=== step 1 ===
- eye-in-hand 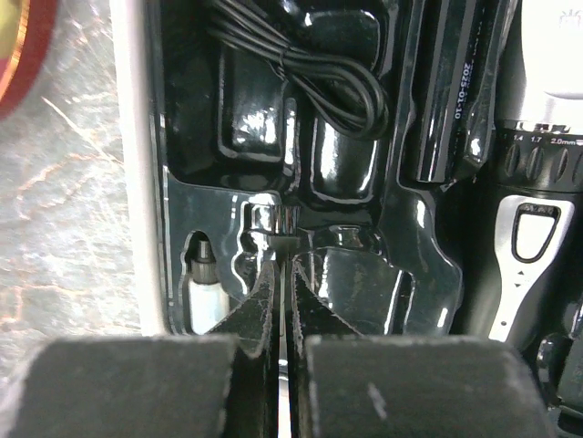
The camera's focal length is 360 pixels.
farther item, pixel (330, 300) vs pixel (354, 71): Pixel (330, 300).
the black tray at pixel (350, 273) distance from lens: 164mm.
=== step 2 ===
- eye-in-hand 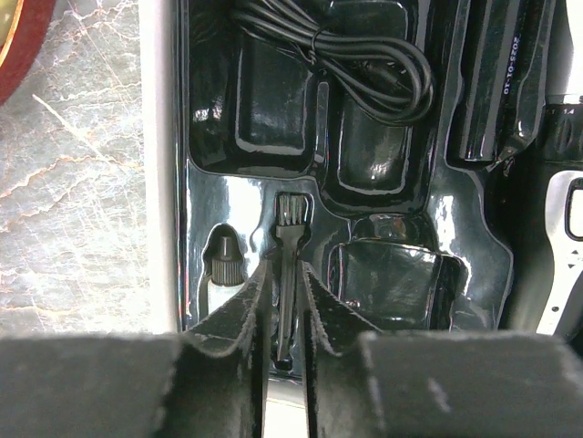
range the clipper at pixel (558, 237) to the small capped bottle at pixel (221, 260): 137mm.
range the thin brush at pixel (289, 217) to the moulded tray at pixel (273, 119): 62mm.
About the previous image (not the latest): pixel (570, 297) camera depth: 137mm.
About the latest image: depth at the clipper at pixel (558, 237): 134mm.
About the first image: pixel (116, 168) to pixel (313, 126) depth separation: 67mm.
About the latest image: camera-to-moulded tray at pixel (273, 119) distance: 185mm.
